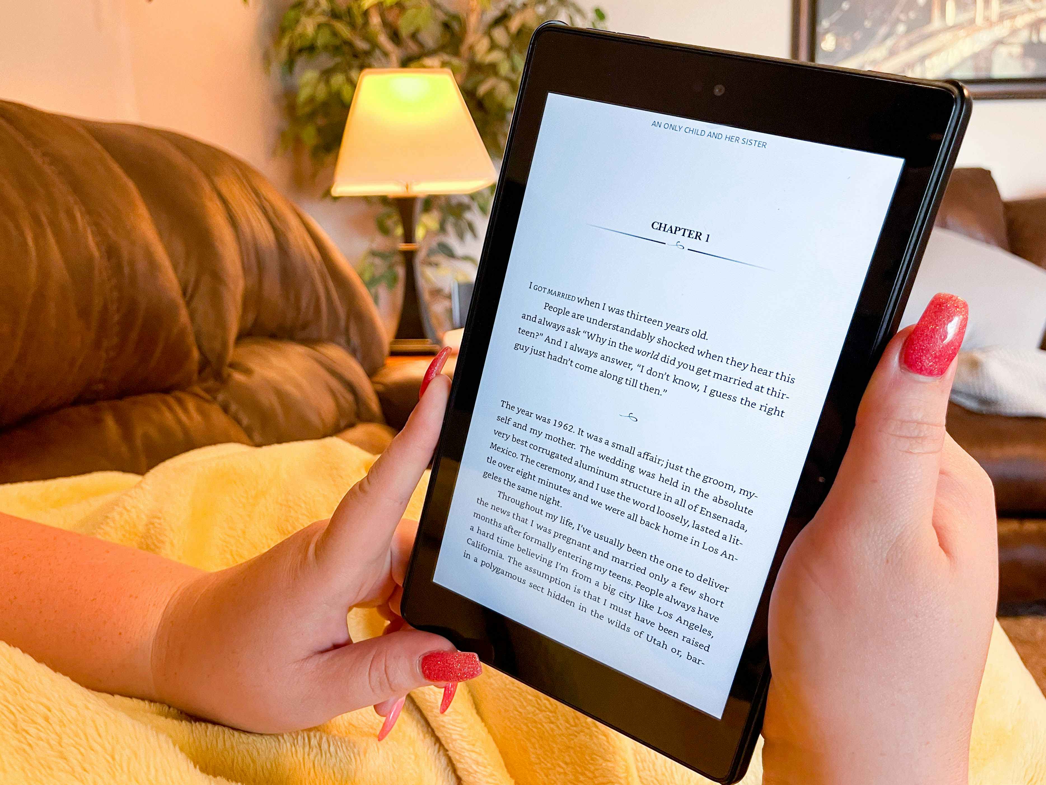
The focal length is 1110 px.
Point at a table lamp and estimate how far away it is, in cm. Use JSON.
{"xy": [410, 162], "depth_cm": 228.9}
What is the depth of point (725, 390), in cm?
62.1
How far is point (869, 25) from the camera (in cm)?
303.9
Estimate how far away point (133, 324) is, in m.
1.249
